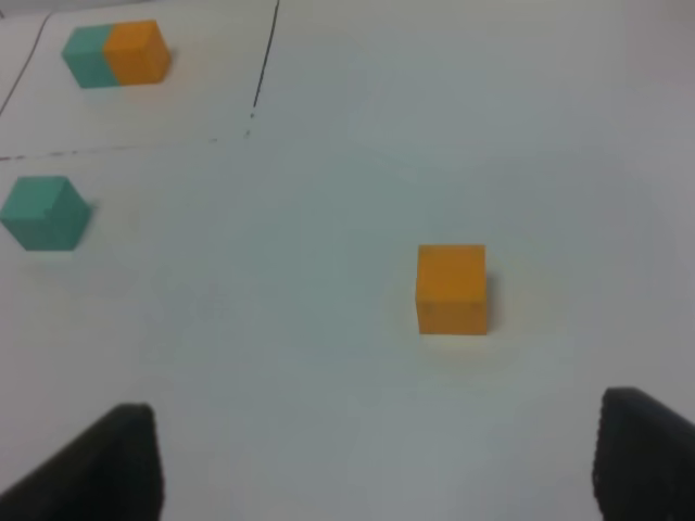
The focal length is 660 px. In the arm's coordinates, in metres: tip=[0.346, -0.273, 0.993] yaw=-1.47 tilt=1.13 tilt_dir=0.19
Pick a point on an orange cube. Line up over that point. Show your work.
Orange cube: at (453, 287)
Going straight down, the gripper lands: below the picture
Error right in the picture ≈ 0.031 m
Error up in the picture ≈ 0.181 m
Picture right, in the arm's axes = (cos(yaw), sin(yaw)) = (cos(-1.47), sin(-1.47)) = (0.101, -0.995)
Picture up, in the arm's axes = (-sin(yaw), cos(yaw)) = (0.995, 0.101)
Move = error right × picture right + error up × picture up = 0.031 × (0.101, -0.995) + 0.181 × (0.995, 0.101) = (0.183, -0.013) m
Target = tip + move = (0.346, -0.273) + (0.183, -0.013) = (0.529, -0.286) m
Length of the move = √(0.183² + (-0.013)²) = 0.183 m
Lined up before the move (within 0.02 m)? 0.183 ≥ 0.02, so no
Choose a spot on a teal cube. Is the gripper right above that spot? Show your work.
Teal cube: at (43, 213)
Going straight down, the gripper lands: below the picture
Error right in the picture ≈ -0.241 m
Error up in the picture ≈ 0.282 m
Picture right, in the arm's axes = (cos(yaw), sin(yaw)) = (cos(-1.47), sin(-1.47)) = (0.101, -0.995)
Picture up, in the arm's axes = (-sin(yaw), cos(yaw)) = (0.995, 0.101)
Move = error right × picture right + error up × picture up = -0.241 × (0.101, -0.995) + 0.282 × (0.995, 0.101) = (0.256, 0.268) m
Target = tip + move = (0.346, -0.273) + (0.256, 0.268) = (0.602, -0.005) m
Length of the move = √(0.256² + 0.268²) = 0.371 m
Lined up (within 0.02 m)? 0.371 ≥ 0.02, so no
